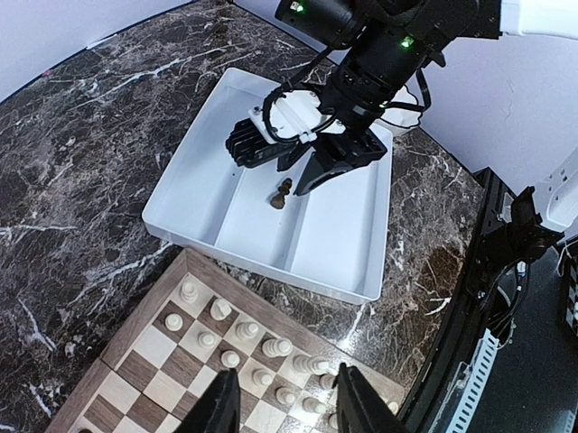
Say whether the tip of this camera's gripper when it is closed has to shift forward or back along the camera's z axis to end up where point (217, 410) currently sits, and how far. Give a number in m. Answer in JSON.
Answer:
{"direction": "back", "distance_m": 0.026}

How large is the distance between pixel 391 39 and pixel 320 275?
0.836ft

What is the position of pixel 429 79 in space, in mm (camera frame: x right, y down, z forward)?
(289, -269, 516)

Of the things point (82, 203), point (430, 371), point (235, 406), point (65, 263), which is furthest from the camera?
point (430, 371)

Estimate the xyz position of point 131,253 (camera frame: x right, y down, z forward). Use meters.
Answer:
(-0.160, 0.039, 0.303)

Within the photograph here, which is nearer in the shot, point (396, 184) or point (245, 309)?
point (245, 309)

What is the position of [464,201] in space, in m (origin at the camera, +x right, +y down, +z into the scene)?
(0.321, -0.028, 0.478)

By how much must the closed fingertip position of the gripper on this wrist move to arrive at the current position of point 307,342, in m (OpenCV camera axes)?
(0.024, 0.069, 0.198)

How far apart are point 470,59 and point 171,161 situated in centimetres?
52.8

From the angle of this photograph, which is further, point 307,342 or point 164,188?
point 164,188

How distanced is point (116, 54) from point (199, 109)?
0.657ft

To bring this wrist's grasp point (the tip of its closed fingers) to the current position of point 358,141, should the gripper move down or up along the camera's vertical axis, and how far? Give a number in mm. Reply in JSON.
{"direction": "up", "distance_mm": 123}

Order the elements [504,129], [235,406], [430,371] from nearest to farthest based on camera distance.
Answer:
1. [235,406]
2. [430,371]
3. [504,129]

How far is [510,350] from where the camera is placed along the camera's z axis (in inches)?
14.63

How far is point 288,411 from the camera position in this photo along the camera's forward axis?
25.4 centimetres

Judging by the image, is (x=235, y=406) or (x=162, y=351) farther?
(x=162, y=351)

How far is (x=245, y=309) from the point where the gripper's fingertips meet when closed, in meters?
0.202

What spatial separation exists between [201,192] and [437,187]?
14.72 inches

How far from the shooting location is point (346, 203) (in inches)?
15.80

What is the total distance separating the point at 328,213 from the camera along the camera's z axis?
38.7cm

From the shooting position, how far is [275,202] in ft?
1.191

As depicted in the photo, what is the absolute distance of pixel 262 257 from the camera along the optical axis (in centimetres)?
33.9

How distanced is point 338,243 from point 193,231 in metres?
0.171

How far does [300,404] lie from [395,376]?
0.430 ft

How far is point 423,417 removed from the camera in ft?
0.988

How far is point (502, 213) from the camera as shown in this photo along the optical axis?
1.636 ft

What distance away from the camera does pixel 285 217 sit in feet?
1.207
